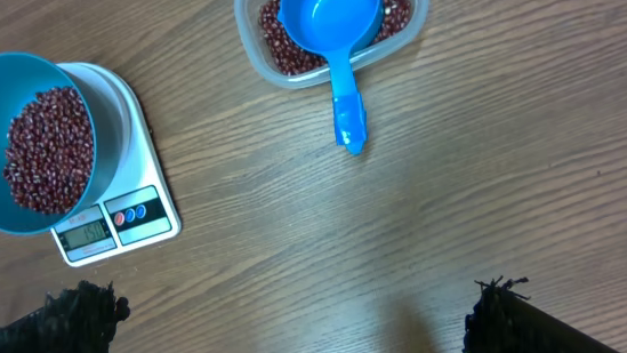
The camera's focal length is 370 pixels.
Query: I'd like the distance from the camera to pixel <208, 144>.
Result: around 0.409 m
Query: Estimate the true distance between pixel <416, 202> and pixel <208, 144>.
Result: around 0.233 m
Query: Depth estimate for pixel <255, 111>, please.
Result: around 0.400 m
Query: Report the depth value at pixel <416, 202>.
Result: around 0.386 m
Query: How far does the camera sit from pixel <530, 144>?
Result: around 0.368 m
